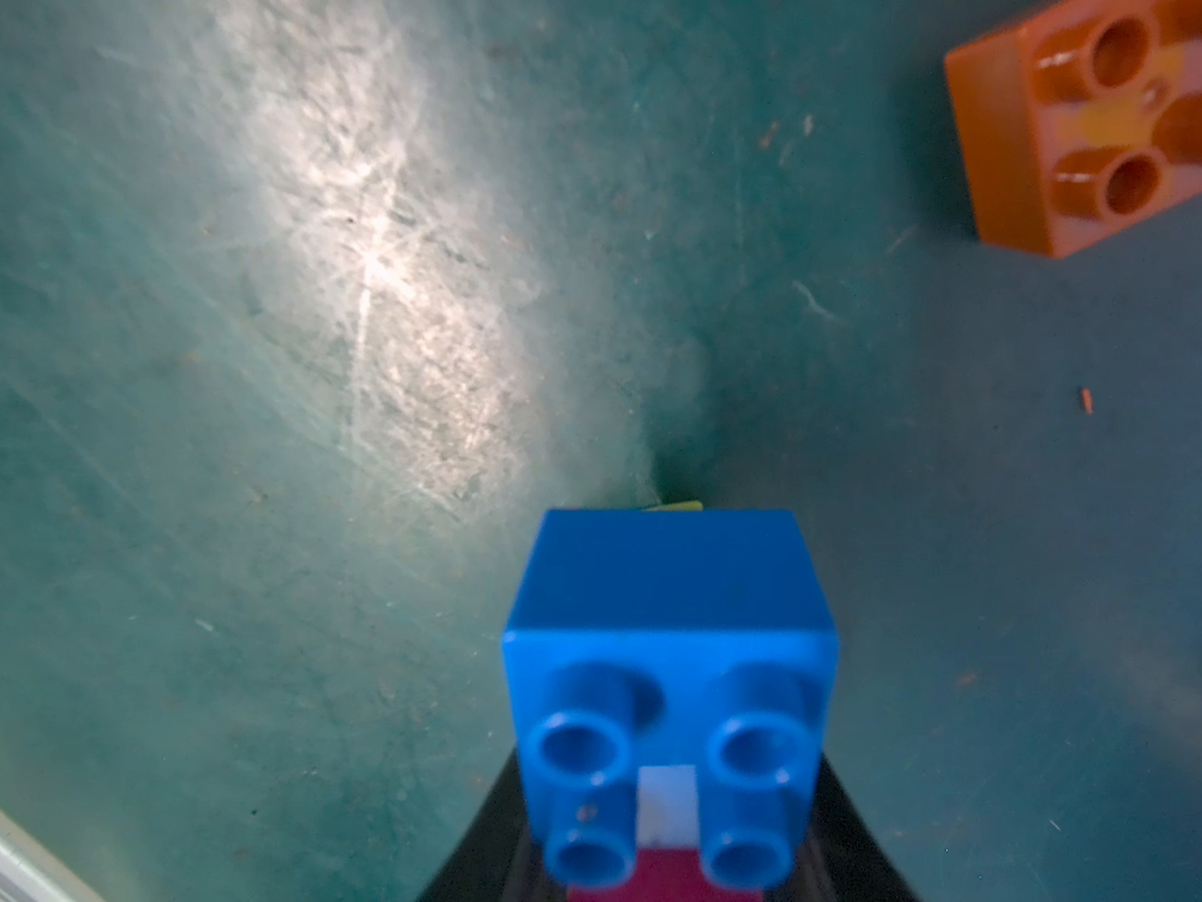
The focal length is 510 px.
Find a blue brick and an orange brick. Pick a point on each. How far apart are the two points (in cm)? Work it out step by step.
Blue brick: at (671, 646), depth ≈ 6.2 cm
Orange brick: at (1117, 101), depth ≈ 7.3 cm
Gap across the image ≈ 9.5 cm
Depth gap = 7.3 - 6.2 = 1.1 cm
Straight-line distance = sqrt(gap across the image^2 + depth gap^2) = sqrt(9.5^2 + 1.1^2) = 9.6 cm
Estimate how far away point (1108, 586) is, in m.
0.127
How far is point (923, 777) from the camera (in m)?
0.154
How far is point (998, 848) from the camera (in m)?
0.170
